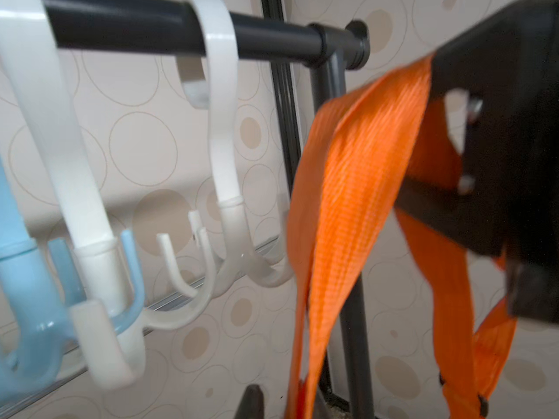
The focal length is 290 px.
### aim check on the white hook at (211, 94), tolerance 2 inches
no

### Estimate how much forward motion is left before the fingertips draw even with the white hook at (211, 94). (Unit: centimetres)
7.2 centimetres

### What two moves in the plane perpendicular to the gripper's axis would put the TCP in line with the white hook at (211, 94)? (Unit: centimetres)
left by 2.8 centimetres, up by 8.1 centimetres

